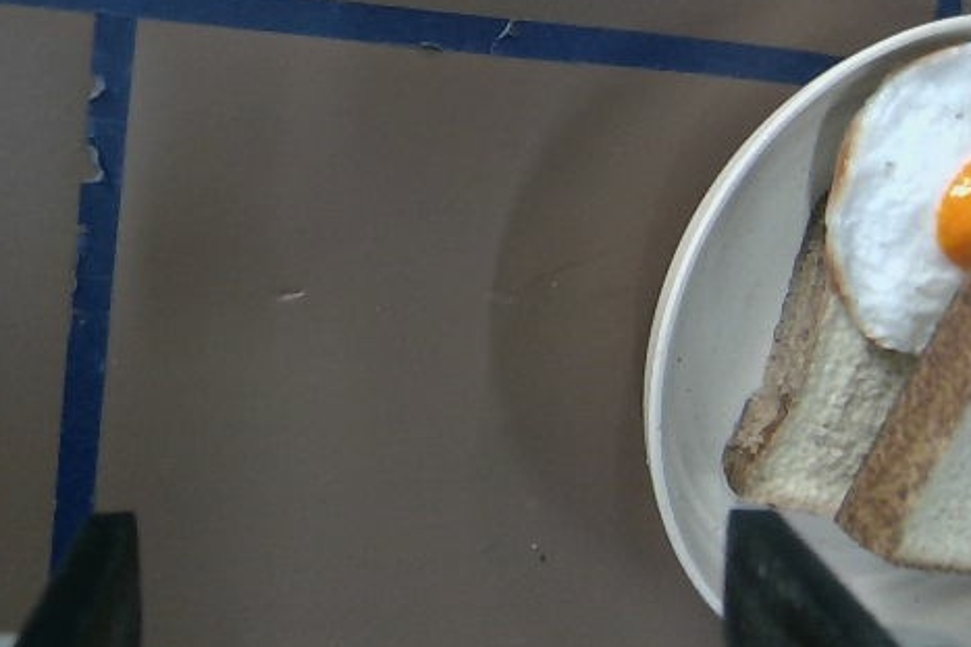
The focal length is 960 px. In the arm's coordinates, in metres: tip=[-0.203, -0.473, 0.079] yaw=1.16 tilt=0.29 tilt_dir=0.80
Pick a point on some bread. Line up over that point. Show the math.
Bread: pixel (928, 498)
Going straight down, the gripper lands at: (299, 341)
Gap right in the image ≈ 0.157 m
Gap up in the image ≈ -0.042 m
Image right, in the arm's axes = (cos(yaw), sin(yaw)) = (cos(1.16), sin(1.16)) = (0.399, 0.917)
Image up, in the arm's axes = (-sin(yaw), cos(yaw)) = (-0.917, 0.399)
Move = gap right * image right + gap up * image up = 0.157 * (0.399, 0.917) + (-0.042) * (-0.917, 0.399) = (0.101, 0.127) m
New position = tip + move = (-0.203, -0.473) + (0.101, 0.127) = (-0.102, -0.346) m
Length of the move = sqrt(0.101^2 + 0.127^2) = 0.162 m
Lined up before moving (within 0.02 m)? 0.162 >= 0.02, so no
